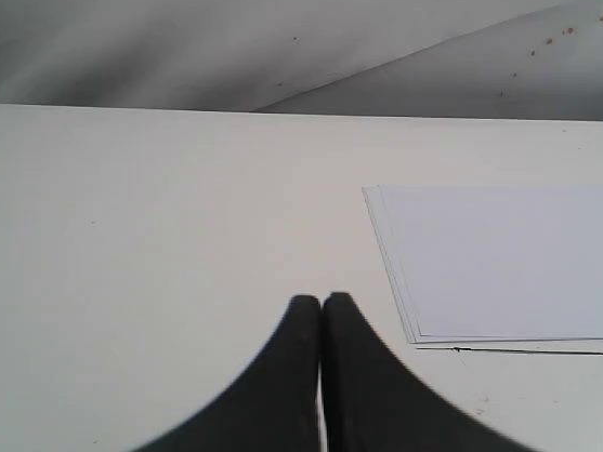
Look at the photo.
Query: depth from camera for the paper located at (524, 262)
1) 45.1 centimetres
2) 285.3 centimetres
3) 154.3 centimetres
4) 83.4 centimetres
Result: 1)
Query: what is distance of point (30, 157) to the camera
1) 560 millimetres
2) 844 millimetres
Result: 1)
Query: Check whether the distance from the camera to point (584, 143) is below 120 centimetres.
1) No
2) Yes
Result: 2)
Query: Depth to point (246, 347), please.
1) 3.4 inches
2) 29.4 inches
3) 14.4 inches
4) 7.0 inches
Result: 3)
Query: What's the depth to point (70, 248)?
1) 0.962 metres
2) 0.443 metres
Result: 2)
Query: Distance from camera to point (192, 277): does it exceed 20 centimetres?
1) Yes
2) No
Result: 1)
